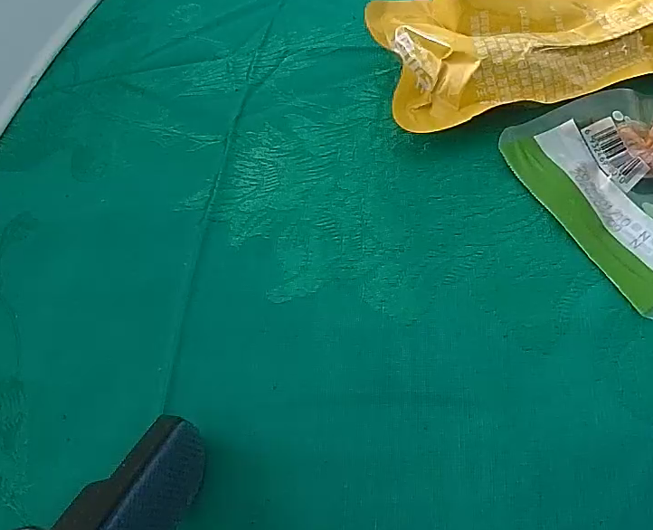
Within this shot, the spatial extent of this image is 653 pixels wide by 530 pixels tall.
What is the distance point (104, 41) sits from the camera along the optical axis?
0.24m

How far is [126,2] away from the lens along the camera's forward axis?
0.869 ft

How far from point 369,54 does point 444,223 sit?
0.282ft

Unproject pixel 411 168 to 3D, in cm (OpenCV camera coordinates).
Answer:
(2.4, -2.8, 15.7)

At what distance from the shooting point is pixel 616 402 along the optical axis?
0.11 m

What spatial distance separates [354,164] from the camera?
6.38 inches

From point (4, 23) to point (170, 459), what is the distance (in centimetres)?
20.8

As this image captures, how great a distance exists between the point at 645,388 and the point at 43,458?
0.477 ft

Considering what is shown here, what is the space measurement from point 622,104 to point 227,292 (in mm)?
127

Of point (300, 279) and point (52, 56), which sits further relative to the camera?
point (52, 56)

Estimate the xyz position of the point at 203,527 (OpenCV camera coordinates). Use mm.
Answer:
(-28, 55, 107)

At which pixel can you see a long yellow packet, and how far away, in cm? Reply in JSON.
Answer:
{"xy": [555, 53], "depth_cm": 15.0}

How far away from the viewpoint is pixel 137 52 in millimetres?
227

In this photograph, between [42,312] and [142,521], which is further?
[42,312]

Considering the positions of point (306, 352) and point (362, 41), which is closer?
point (306, 352)

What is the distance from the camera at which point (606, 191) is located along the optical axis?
136mm

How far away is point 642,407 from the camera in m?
0.10

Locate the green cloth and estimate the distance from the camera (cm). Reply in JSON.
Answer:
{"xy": [337, 293], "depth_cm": 13.6}

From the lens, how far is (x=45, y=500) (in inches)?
4.55
